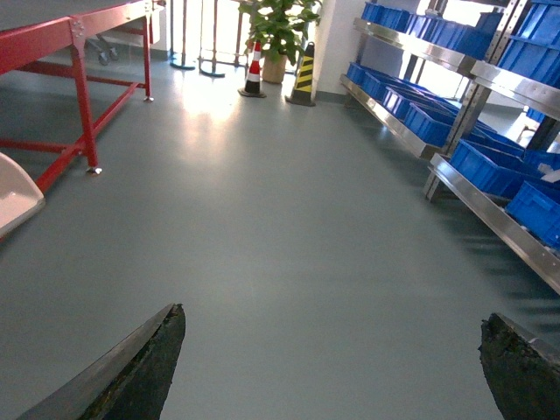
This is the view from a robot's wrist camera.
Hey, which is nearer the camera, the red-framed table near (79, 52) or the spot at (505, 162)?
the red-framed table near (79, 52)
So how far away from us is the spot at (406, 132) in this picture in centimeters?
roughly 261 centimetres
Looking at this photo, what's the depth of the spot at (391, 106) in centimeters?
roughly 292 centimetres
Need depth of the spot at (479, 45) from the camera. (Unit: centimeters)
roughly 211 centimetres
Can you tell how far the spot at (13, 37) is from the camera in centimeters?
roughly 110 centimetres
